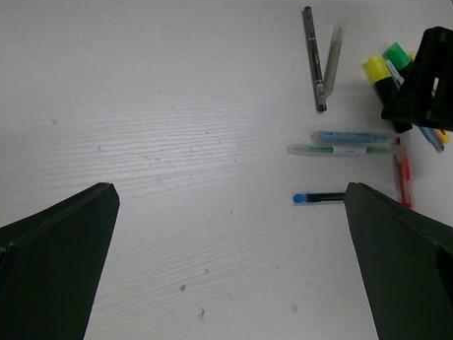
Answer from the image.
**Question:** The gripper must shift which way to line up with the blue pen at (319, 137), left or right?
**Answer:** Right.

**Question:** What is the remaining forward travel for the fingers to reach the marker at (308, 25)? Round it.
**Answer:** 33 cm.

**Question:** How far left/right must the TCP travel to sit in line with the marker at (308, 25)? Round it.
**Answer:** 9 cm to the right.

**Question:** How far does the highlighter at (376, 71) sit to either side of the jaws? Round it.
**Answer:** 18 cm to the right.

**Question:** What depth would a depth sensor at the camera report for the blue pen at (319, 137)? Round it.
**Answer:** 42 cm.

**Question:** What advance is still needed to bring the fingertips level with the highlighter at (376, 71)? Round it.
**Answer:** 31 cm.

